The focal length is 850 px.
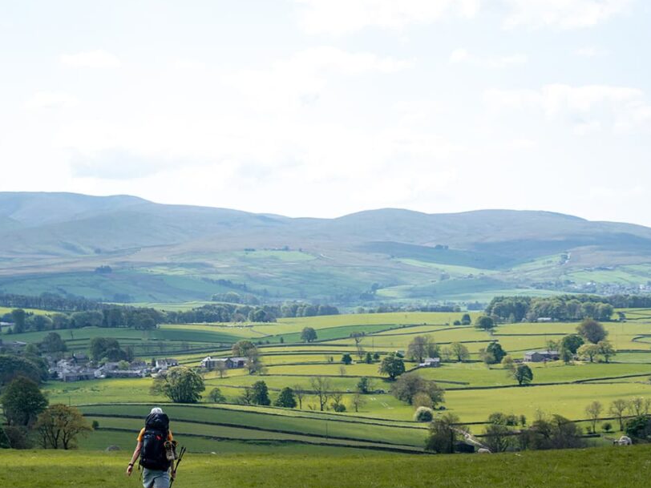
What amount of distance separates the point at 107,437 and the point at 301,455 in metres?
37.5

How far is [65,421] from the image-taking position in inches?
2599

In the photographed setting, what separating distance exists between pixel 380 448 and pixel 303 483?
49195 millimetres

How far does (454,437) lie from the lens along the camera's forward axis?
3026 inches

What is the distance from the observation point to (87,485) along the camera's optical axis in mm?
28175

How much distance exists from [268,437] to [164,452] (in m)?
58.1

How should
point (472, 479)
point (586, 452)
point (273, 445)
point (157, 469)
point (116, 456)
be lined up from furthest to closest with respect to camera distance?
point (273, 445), point (116, 456), point (586, 452), point (472, 479), point (157, 469)

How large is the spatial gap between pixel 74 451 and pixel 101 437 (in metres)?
30.4

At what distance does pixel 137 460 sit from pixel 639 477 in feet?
46.7

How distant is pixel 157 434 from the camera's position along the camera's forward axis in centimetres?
2140

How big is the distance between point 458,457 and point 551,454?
703cm

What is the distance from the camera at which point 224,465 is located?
38.9 metres

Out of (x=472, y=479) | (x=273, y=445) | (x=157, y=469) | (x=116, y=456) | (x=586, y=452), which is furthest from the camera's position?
(x=273, y=445)

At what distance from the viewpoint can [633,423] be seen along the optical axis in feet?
263

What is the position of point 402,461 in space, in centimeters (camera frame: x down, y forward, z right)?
(948, 3678, 330)

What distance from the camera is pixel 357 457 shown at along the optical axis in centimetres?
4388

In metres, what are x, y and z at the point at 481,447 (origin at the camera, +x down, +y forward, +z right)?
(18.36, 76.82, 13.96)

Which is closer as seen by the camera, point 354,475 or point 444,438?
point 354,475

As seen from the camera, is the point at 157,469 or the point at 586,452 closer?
the point at 157,469

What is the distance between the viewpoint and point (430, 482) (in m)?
25.6

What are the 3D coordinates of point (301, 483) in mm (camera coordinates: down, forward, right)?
(7882, 27585, -805)

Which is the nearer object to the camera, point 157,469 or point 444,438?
point 157,469

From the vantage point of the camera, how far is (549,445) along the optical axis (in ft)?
236
